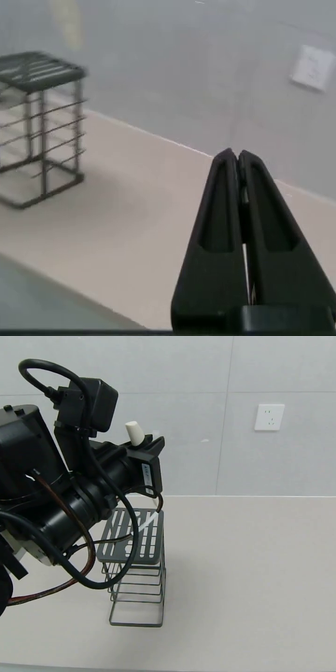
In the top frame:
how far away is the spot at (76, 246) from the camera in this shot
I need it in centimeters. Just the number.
49.5
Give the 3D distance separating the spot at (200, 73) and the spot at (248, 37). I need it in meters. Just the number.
0.155
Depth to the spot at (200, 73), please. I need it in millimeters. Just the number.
803
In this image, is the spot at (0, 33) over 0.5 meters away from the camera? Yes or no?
yes
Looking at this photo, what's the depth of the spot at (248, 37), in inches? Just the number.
28.2
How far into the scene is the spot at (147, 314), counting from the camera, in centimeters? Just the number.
38.7
